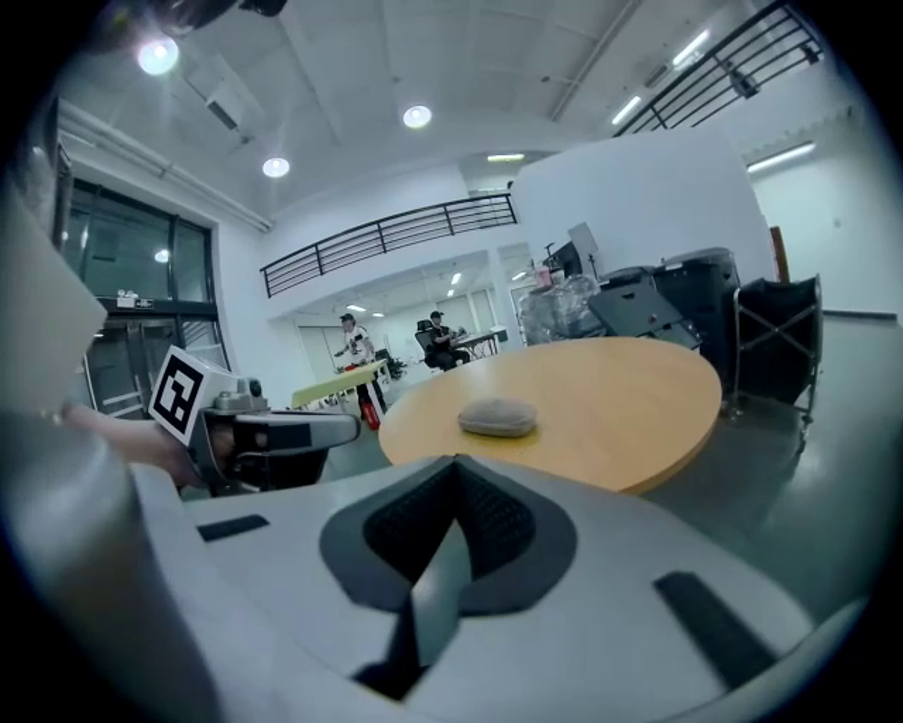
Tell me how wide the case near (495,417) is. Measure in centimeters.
Roughly 7.7cm.
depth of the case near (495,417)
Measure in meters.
0.393m.
